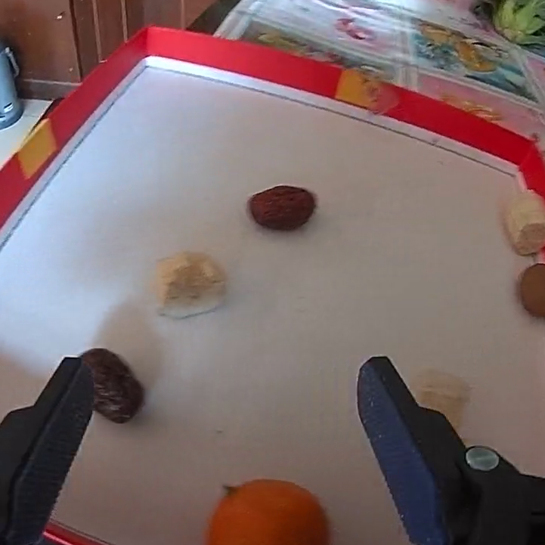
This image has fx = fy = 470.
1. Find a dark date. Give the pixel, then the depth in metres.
(115,386), 0.13 m
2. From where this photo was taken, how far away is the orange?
0.10 m
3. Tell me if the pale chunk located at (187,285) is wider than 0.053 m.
no
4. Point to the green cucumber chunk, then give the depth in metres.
This photo doesn't show any green cucumber chunk.
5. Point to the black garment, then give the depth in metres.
I don't see a black garment.
